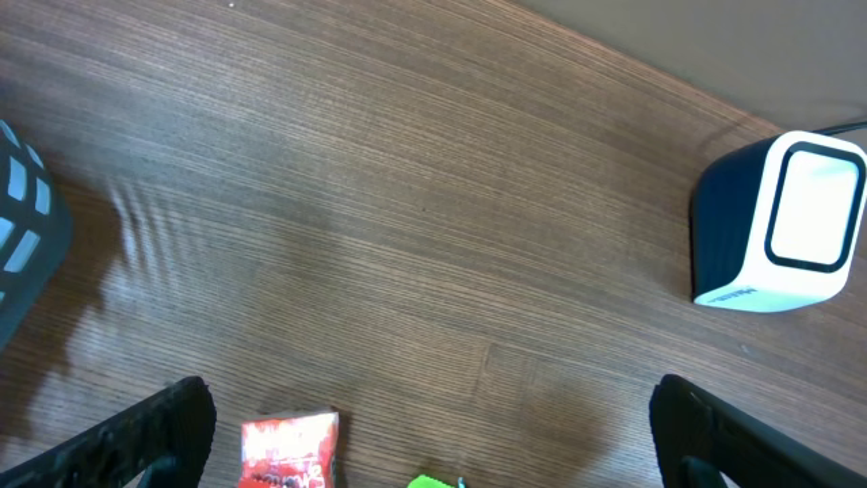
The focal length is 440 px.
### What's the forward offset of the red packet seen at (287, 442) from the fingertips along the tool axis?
About 9.5 centimeters

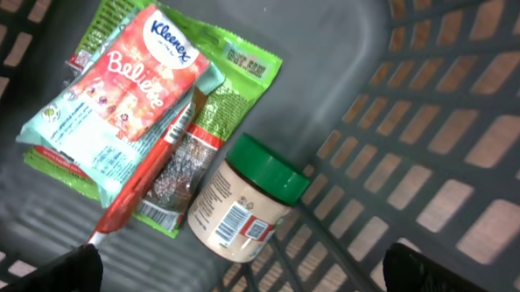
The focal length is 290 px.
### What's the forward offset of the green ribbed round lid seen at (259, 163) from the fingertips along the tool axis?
About 10.1 centimeters

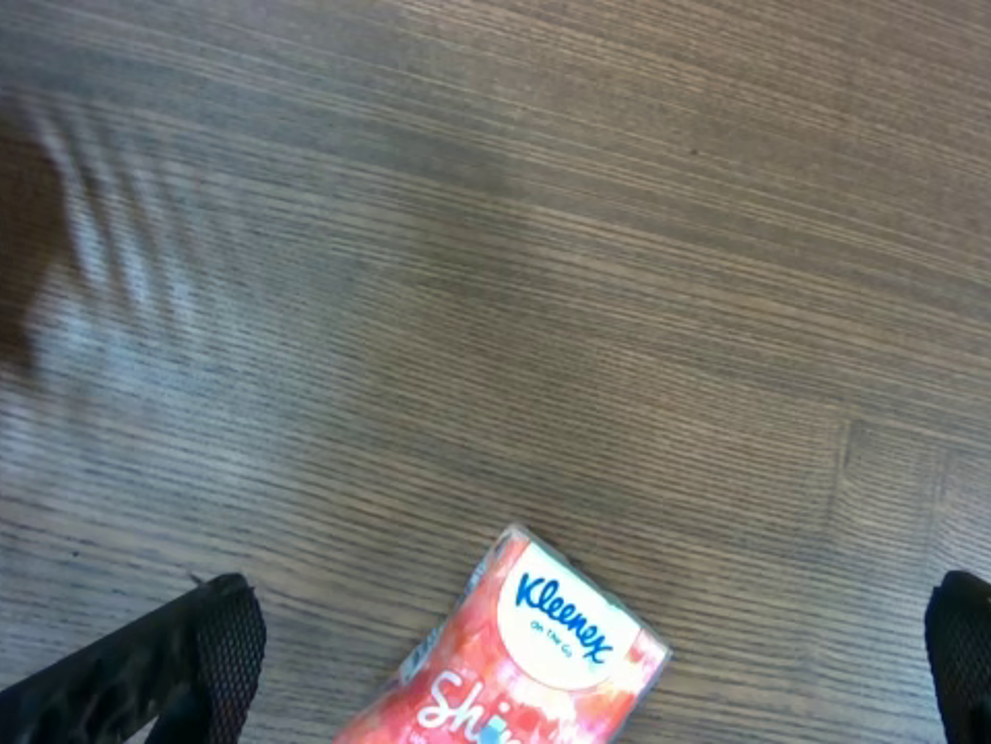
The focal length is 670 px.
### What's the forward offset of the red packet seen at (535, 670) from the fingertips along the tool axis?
About 4.1 centimeters

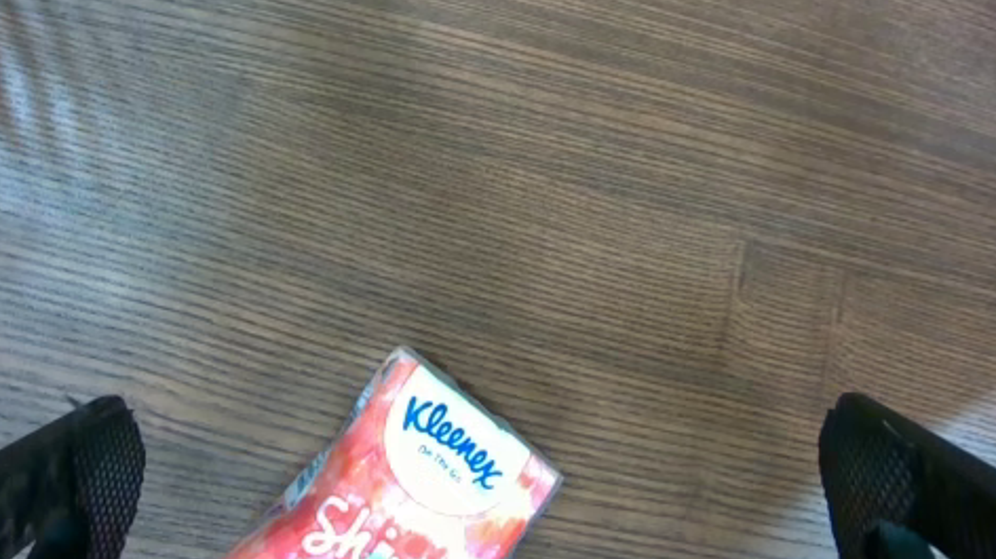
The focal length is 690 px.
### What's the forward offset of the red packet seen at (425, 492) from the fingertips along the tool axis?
About 4.2 centimeters

